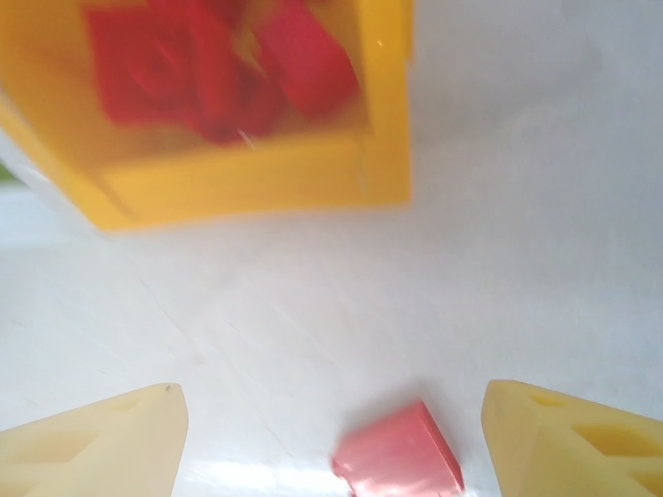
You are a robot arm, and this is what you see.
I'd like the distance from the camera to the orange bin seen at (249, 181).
The camera depth at the orange bin seen at (249, 181) is 13.3 centimeters.
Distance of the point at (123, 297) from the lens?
The point at (123, 297) is at a depth of 19.3 centimeters.
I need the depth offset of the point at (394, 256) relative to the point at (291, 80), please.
The point at (394, 256) sits deeper in the scene than the point at (291, 80), by 2.4 centimeters.
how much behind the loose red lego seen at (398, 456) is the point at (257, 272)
Relative to the camera, the point at (257, 272) is deeper than the loose red lego seen at (398, 456) by 2.7 centimeters.
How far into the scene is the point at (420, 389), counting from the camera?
In camera coordinates, the point at (420, 389) has a depth of 16.2 centimeters.
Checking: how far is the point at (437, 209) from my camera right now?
The depth of the point at (437, 209) is 16.1 centimeters.
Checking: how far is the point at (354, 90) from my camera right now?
The distance from the camera to the point at (354, 90) is 15.7 centimeters.
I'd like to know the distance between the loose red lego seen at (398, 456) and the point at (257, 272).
distance from the loose red lego seen at (398, 456) to the point at (257, 272) is roughly 9.2 centimeters
